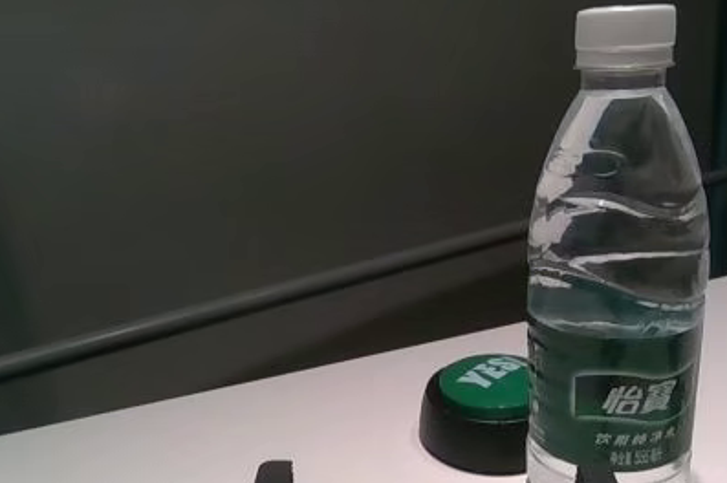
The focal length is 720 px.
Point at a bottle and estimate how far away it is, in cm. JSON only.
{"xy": [618, 308], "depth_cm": 24.5}
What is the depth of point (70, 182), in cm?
83.5
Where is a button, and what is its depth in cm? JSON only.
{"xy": [482, 397], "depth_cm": 38.6}
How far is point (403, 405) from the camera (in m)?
0.455
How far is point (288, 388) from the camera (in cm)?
48.6
